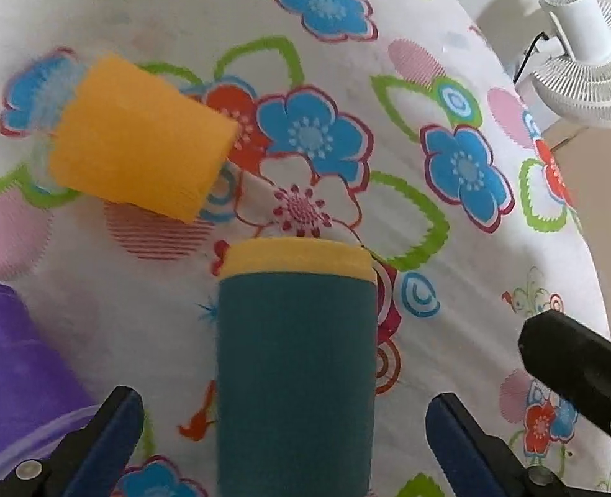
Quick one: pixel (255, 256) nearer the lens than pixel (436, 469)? yep
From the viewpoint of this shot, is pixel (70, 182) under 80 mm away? nope
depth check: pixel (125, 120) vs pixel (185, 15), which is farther pixel (185, 15)
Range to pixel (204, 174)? 148 mm
